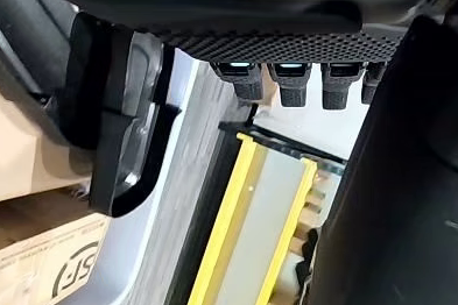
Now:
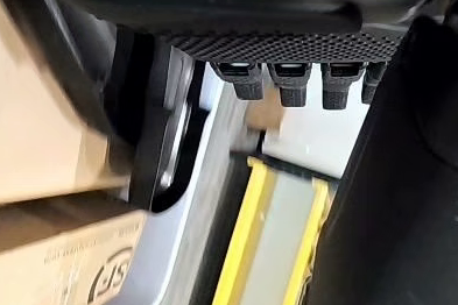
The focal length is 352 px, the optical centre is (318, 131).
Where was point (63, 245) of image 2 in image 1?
[19, 251]
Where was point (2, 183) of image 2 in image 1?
out of view
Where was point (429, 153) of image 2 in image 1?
on the gripper
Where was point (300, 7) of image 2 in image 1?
on the gripper
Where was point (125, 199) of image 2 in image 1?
[90, 196]
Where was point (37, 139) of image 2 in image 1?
out of view
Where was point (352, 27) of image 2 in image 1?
on the gripper
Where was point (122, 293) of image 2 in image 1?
[90, 285]
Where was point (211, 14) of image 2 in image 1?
on the gripper
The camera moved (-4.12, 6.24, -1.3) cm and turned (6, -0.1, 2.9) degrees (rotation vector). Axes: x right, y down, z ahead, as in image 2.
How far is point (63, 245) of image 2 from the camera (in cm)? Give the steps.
In image 1: (19, 251)
Lens distortion: small
With the camera's turn undone = (19, 251) rotated by (-6, 0.1, -2.9) degrees = (14, 310)
Parallax in y = 310 - 245 = 65 px
Pixels from centre = 310 - 131 = 179 px
Depth = (focal length × move down - pixels from centre × move ahead) / parallax = (352 × 6.24 - 179 × (-1.3)) / 65 = (2196.48 - (-232.7)) / 65 = 2429.18 / 65 = 37.4 cm
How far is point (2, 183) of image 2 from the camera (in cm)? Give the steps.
In image 1: out of view, so can't triangulate
Depth by eye ≈ 32.8 cm
